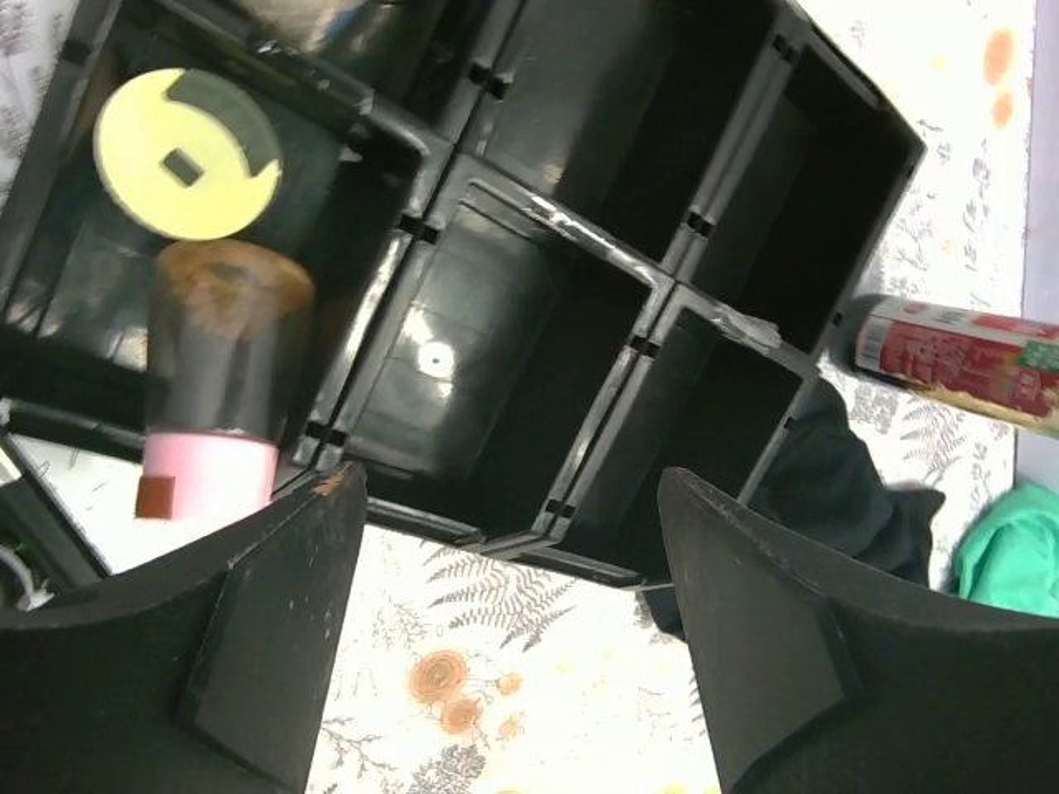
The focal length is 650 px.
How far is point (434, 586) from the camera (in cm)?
39.7
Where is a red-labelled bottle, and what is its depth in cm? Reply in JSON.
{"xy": [960, 361], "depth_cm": 39.3}
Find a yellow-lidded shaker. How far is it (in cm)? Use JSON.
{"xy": [186, 153], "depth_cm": 18.3}
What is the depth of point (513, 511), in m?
0.333
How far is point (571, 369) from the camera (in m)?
0.330
